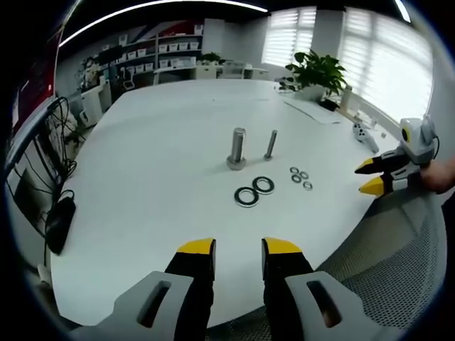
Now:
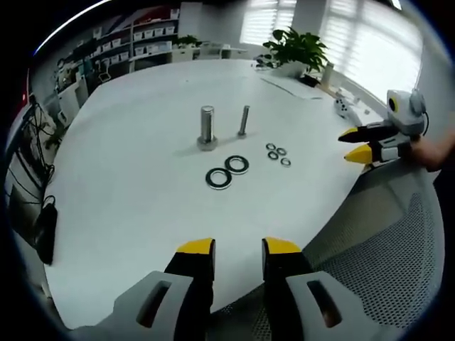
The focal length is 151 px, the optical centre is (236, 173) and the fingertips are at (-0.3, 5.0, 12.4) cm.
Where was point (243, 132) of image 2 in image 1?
[269, 155]
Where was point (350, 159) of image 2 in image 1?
[363, 191]
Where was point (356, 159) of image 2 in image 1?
[369, 191]
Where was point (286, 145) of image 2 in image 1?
[307, 168]
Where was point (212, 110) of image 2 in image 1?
[244, 133]
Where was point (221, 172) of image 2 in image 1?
[249, 191]
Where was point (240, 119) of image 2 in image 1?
[268, 143]
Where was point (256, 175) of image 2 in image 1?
[280, 196]
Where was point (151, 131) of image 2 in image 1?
[179, 146]
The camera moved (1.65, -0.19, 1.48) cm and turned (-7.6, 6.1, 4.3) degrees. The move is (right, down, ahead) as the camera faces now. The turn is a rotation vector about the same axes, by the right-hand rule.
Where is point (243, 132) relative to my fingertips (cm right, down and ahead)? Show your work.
Match in image 1: (269, 155)
Lens distortion: small
Corrected for the turn = (269, 155) rotated by (7.6, -6.1, -4.3) degrees = (251, 133)
Disparity in x = 251 - 243 = 8 px, too small to triangulate
Depth by eye ≈ 26.4 cm
Right of the camera = (x - centre x) · depth / focal length = (243 - 236) · 26.4 / 151 = 1.2 cm
Down from the camera = (y - centre y) · depth / focal length = (132 - 173) · 26.4 / 151 = -7.2 cm
Offset = (right, down, depth) - fingertips = (1.2, -7.2, 26.4) - (-0.3, 5.0, 12.4) = (1.5, -12.2, 14.0) cm
Between the fingers? no
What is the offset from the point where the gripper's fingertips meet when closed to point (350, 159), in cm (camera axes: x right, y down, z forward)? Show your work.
Match in image 1: (363, 191)
Lens distortion: too large to triangulate
Depth by eye ≈ 19.6 cm
Right of the camera ≈ 18.7 cm
Down from the camera ≈ -2.3 cm
Offset = (right, down, depth) - fingertips = (18.7, -2.3, 19.6) - (-0.3, 5.0, 12.4) = (19.0, -7.3, 7.2) cm
Between the fingers? no
